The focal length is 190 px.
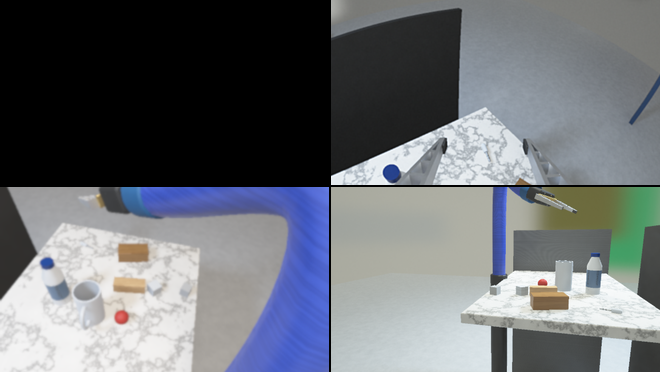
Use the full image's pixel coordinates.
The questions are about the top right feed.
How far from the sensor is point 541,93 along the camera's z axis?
6.408 feet

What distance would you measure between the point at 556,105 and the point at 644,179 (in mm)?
1130

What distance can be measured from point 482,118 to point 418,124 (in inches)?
11.92

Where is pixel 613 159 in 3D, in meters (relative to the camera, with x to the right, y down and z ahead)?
(1.022, 0.567, 1.393)

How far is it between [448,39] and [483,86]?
4.363ft

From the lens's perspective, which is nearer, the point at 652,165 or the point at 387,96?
the point at 387,96

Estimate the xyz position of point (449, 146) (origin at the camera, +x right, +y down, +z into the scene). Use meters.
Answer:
(-0.122, 0.140, 0.487)

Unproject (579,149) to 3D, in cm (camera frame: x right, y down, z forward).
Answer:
(70.0, 46.5, 144.8)

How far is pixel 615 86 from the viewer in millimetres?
2318

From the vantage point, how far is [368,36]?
41.0 centimetres

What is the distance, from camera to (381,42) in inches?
17.52

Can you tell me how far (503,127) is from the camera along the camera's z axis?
563 mm

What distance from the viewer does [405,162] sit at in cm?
42.6

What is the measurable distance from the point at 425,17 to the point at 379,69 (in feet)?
0.654

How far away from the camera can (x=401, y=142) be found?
70.5 centimetres

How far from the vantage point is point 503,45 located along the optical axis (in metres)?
2.676

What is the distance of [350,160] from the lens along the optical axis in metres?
0.563

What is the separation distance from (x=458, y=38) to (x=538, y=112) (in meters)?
1.274

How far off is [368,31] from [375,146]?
44.0 cm
